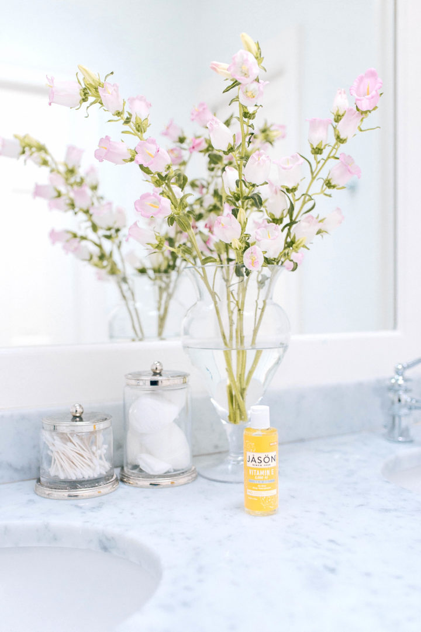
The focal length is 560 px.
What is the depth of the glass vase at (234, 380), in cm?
77.2
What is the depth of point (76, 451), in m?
0.719
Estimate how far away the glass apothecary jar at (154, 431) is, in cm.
76.6
